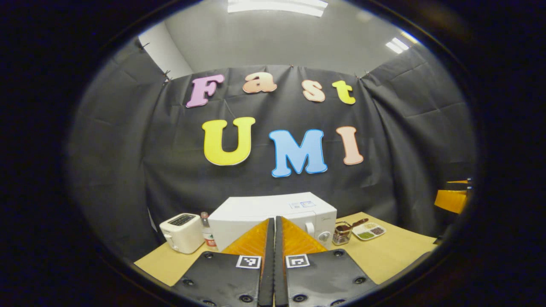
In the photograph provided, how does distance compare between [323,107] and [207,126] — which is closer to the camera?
[207,126]

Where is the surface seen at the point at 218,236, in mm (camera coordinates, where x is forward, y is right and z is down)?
(360, -185, 310)

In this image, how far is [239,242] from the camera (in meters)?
0.090

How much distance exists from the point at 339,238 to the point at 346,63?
271.0cm

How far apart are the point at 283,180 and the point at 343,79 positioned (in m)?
1.259

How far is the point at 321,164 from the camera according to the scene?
829 mm

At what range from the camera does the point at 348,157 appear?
850 mm

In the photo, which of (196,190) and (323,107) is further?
(323,107)

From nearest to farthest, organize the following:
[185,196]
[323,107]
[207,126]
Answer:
[185,196]
[207,126]
[323,107]

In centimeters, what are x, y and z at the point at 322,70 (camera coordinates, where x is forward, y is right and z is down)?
(103.8, 50.0, -98.3)

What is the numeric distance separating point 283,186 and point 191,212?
0.620 meters

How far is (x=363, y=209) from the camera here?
2.494 ft

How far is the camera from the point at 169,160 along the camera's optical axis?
2.309 ft

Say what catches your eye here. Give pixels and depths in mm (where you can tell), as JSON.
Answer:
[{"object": "bench", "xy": [384, 256]}, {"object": "microwave", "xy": [273, 213], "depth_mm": 414}]

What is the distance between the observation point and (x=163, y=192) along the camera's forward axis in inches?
25.82

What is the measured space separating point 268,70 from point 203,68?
195.8 centimetres

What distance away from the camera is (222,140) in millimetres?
800

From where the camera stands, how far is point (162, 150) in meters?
0.704
